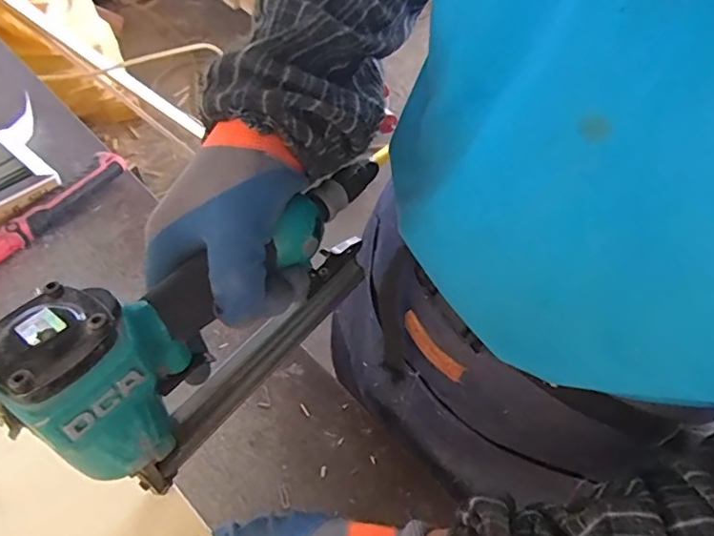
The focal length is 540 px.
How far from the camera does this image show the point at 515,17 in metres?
0.241

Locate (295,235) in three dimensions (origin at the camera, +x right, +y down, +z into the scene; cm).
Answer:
(-3.9, -2.1, 34.5)

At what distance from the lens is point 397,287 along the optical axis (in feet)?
1.323

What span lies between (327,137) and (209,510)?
33.8 cm

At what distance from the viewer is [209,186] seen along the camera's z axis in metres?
0.302

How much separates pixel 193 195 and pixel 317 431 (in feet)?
0.983

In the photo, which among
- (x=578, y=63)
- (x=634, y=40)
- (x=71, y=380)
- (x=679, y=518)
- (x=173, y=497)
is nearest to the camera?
(x=634, y=40)

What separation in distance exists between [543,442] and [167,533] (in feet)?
0.865

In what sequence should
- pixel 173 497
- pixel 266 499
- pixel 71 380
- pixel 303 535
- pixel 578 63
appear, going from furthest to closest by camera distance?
pixel 266 499
pixel 173 497
pixel 303 535
pixel 71 380
pixel 578 63

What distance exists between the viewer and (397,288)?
0.404 metres

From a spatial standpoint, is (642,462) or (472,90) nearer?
(472,90)

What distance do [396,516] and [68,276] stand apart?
433 mm

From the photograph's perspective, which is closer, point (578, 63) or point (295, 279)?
point (578, 63)

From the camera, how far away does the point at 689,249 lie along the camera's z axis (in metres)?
0.223

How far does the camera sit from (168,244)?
0.305 meters

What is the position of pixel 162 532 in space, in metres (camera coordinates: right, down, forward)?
(-0.122, 0.167, 0.351)

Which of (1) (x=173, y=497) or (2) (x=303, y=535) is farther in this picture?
(1) (x=173, y=497)

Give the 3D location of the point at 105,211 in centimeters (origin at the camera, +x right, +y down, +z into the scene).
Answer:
(-30.3, -6.8, 67.5)

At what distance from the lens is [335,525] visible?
12.83 inches

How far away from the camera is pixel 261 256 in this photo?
0.981 feet

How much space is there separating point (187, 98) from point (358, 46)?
1.761 m

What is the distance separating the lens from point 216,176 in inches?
11.87

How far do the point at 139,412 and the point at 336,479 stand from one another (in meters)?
0.267
